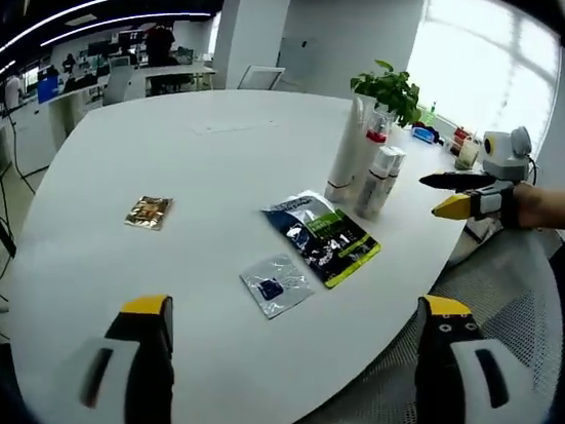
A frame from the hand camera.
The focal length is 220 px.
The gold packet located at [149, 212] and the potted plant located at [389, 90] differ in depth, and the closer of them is the gold packet.
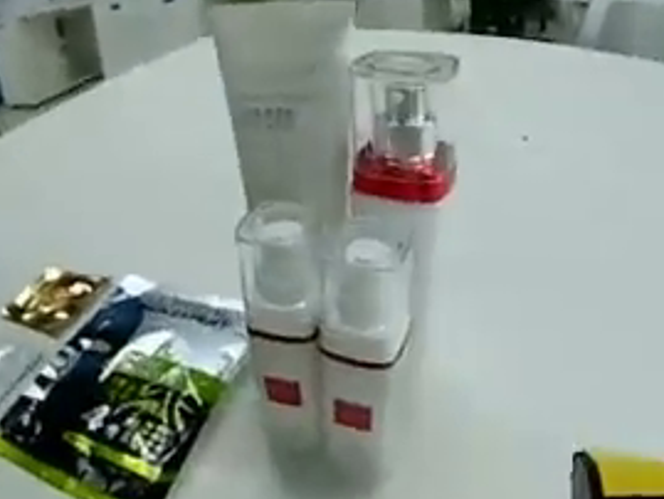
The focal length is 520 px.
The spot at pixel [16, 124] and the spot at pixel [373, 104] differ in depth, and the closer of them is the spot at pixel [373, 104].
